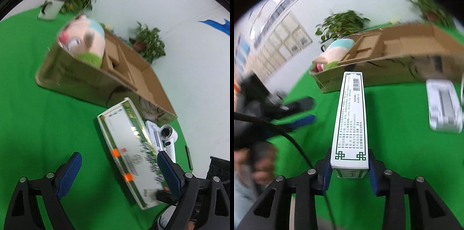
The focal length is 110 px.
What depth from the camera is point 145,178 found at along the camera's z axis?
0.17m

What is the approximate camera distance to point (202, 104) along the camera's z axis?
27.17 inches

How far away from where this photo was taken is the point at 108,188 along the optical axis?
172 millimetres

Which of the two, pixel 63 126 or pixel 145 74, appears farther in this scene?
pixel 145 74

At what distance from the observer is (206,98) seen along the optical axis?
66.3cm

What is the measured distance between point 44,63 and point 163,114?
14.13 inches

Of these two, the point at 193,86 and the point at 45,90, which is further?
the point at 193,86

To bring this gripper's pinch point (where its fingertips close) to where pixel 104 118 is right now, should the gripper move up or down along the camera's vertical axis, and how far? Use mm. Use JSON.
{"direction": "up", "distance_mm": 37}

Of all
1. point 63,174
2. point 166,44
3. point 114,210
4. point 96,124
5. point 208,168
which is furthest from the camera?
point 166,44

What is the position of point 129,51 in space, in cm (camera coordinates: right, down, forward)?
(7.3, -35.4, 53.1)

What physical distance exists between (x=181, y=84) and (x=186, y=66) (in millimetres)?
213

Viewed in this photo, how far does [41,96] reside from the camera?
0.17m

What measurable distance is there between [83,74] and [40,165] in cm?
16.2

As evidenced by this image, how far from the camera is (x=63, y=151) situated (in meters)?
0.16

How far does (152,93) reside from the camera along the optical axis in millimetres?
508

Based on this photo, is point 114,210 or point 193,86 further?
point 193,86

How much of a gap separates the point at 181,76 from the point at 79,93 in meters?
0.99

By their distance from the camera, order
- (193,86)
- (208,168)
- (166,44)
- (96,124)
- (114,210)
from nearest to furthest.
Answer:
1. (114,210)
2. (96,124)
3. (208,168)
4. (193,86)
5. (166,44)

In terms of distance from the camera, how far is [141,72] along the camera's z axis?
60.3 cm

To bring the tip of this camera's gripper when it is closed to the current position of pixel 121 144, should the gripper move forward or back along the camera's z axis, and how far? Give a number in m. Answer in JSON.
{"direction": "forward", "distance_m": 0.075}

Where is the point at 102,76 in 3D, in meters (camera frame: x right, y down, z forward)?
(-0.022, -0.069, 0.185)

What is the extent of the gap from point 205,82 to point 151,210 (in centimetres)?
100.1

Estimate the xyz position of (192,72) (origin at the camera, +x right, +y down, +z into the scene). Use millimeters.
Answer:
(704, -405, 767)

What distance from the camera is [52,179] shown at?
0.06 m

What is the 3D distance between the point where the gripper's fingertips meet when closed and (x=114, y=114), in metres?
0.08

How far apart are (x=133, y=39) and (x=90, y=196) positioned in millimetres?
1426

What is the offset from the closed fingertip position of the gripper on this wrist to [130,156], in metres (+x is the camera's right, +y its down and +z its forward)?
(0.024, 0.035, 0.066)
